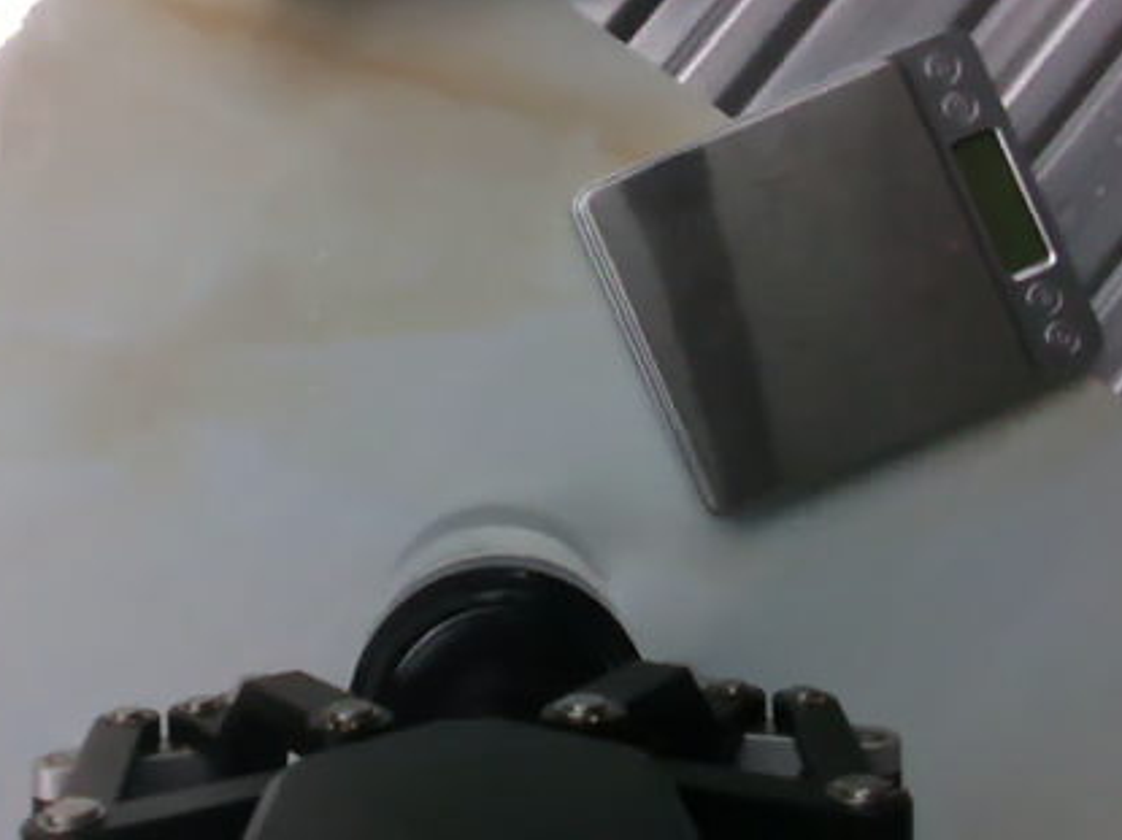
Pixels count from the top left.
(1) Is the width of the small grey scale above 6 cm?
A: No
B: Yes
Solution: B
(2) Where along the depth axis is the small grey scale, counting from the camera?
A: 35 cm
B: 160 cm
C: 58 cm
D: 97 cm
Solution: A
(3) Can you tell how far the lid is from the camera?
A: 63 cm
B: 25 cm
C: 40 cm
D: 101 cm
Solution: B
